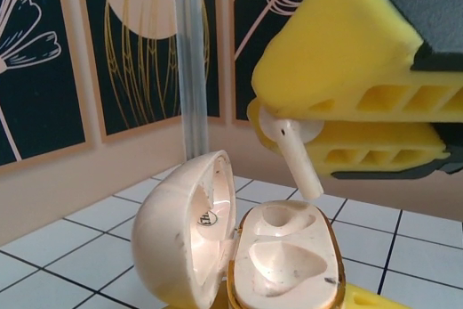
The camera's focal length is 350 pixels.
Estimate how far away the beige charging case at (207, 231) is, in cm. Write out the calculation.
Physical span ≈ 4.0 cm
Edges: (136, 219), (338, 253)
Apparent span = sqrt((338 - 136)^2 + (253 - 219)^2) = 205 px
Depth = focal length * physical span / apparent span = 350 * 4.0 / 205 = 6.8 cm
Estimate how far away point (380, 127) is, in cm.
11.1
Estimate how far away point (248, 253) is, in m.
0.072
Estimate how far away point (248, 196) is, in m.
0.670
